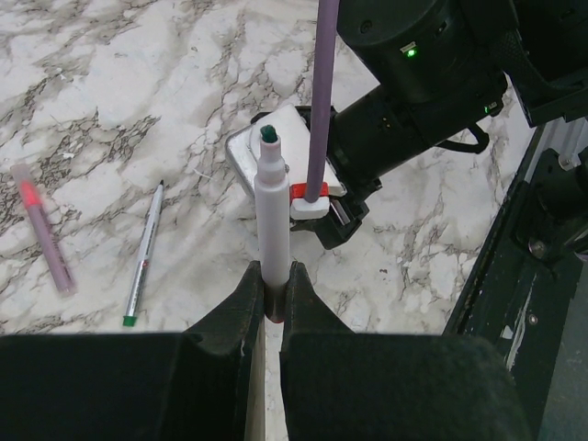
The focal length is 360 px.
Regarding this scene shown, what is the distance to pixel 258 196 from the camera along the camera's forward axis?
0.09 metres

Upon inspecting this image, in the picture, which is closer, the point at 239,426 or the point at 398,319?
the point at 239,426

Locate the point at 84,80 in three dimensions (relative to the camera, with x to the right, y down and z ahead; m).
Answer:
(-0.211, -0.144, 0.354)

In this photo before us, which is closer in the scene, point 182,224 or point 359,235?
point 182,224

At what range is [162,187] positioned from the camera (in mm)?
338

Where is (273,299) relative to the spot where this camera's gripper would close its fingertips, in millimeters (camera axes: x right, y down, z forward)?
(-1, 6, -27)

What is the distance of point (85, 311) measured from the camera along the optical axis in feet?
0.94

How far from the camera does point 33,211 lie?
0.953 feet

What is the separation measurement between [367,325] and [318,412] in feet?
1.16

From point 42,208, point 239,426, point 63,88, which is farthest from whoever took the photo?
point 63,88

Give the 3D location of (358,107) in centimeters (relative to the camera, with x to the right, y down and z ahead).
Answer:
(4.2, -8.1, 24.6)

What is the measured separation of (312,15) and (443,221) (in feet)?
1.08

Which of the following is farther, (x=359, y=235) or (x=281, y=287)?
(x=359, y=235)

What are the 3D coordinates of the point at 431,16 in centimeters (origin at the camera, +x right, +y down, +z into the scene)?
(5.8, -9.0, 15.3)

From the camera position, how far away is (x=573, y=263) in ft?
1.60

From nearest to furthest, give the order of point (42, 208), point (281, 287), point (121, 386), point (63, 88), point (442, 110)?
1. point (121, 386)
2. point (281, 287)
3. point (442, 110)
4. point (42, 208)
5. point (63, 88)

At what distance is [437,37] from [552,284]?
0.43 meters

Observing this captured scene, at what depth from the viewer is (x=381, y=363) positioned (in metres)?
0.03

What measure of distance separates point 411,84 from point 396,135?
5.1 centimetres

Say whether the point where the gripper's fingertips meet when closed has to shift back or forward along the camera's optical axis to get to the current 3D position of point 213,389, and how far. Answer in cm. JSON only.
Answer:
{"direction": "back", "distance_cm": 9.9}

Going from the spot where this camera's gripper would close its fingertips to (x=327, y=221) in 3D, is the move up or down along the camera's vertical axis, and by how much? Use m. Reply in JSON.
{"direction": "up", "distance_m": 0.021}

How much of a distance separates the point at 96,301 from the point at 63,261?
4.2cm

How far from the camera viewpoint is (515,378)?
39.7cm

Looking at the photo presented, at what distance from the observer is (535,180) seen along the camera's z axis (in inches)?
20.53

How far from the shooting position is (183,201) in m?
0.34

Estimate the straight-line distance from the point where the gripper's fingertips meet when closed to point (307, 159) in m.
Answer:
0.07

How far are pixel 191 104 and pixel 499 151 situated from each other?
1.423ft
